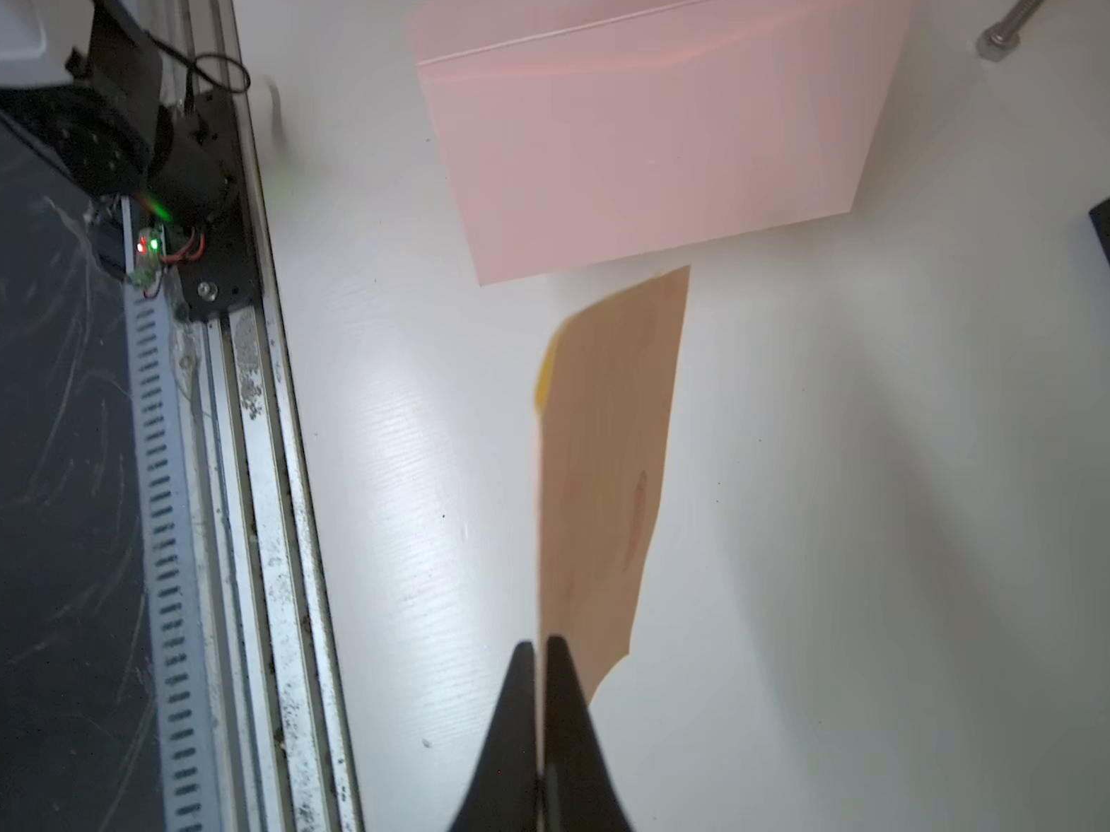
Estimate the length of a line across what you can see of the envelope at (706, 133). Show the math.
True size ≈ 22.5 cm
Endpoints: (437, 133), (872, 133)
Size in pixels = 872 - 437 = 435 px
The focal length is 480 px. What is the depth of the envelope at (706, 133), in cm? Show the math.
Distance = focal length * true size / size in pixels = 480 * 22.5 / 435 = 24.8 cm
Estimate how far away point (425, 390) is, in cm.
35.2
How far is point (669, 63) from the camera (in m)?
0.218
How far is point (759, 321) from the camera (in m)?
0.328
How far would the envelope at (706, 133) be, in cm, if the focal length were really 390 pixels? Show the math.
Distance = focal length * true size / size in pixels = 390 * 22.5 / 435 = 20.2 cm
